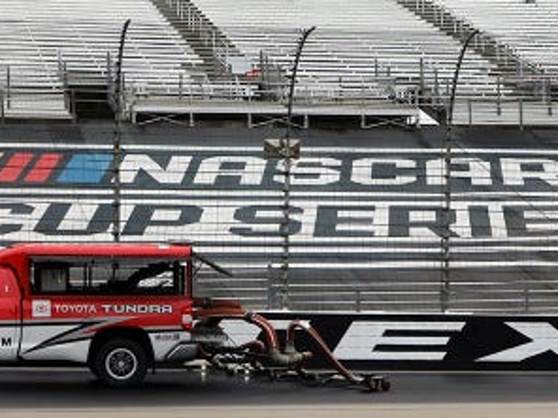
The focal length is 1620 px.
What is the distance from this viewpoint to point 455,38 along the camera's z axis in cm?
4354

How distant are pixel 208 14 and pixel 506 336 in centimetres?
2517

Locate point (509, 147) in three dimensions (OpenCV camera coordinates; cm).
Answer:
(465, -123, 3257)

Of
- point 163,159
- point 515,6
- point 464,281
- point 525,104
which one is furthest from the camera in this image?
point 515,6

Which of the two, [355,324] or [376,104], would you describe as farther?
[376,104]

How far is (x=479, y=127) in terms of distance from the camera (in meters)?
34.5

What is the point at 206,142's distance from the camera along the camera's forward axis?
31.6 metres

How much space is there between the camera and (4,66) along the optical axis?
36.8 m

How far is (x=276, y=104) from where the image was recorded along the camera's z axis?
34066mm

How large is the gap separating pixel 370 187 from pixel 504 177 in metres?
2.79

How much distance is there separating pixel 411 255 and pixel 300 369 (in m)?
6.63

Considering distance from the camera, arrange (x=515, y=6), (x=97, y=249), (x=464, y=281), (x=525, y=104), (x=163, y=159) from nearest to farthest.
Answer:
1. (x=97, y=249)
2. (x=464, y=281)
3. (x=163, y=159)
4. (x=525, y=104)
5. (x=515, y=6)

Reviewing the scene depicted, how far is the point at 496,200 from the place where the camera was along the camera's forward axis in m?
27.5

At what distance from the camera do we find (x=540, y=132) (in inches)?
1329

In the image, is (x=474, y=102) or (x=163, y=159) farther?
(x=474, y=102)

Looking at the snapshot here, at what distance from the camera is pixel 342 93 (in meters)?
35.5

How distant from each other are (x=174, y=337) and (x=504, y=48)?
25.1 m

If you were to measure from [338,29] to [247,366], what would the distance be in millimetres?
25164

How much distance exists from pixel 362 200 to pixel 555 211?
349 cm

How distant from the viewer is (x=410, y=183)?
97.4 ft

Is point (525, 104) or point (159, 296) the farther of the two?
point (525, 104)

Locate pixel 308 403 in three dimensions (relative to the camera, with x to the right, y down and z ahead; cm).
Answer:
(31, 206, 1719)

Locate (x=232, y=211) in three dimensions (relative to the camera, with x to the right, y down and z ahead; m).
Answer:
(-0.77, 0.05, 27.06)
